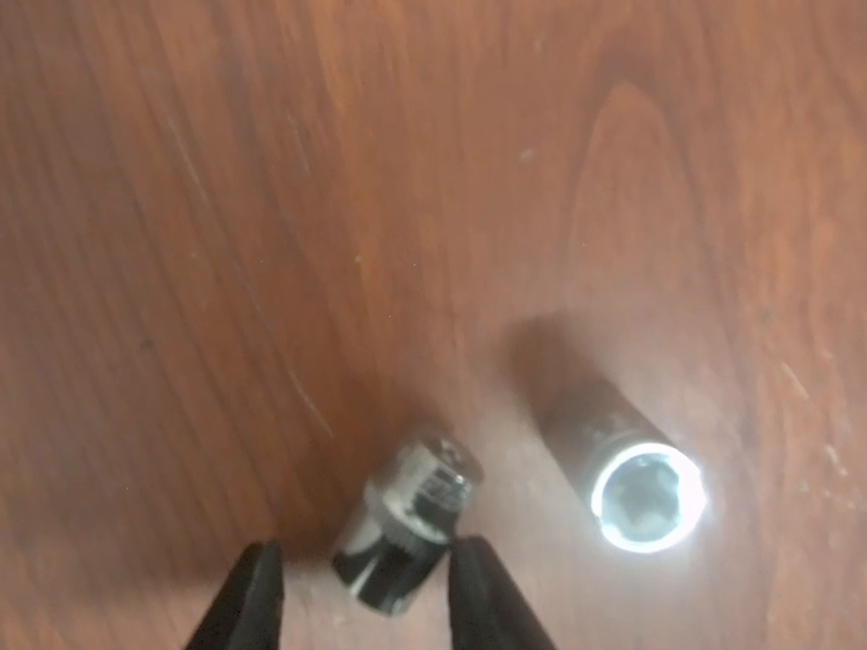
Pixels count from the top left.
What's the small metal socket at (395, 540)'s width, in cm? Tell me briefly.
It measures about 1.6 cm.
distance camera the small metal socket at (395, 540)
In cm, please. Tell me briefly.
9.0 cm or so.
